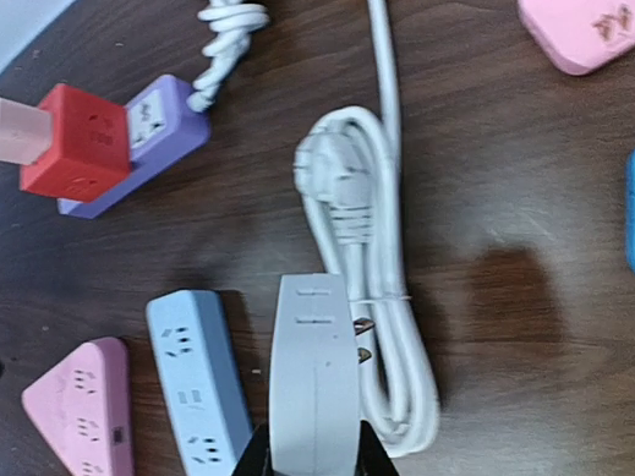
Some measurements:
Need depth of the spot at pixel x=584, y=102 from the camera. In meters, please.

0.170

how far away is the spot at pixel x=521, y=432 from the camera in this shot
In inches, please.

6.8

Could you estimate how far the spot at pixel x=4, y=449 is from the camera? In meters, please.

0.444

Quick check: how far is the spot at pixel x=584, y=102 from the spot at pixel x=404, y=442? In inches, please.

7.2

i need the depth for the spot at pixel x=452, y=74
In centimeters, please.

20.2

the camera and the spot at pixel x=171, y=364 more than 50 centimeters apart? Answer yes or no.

No

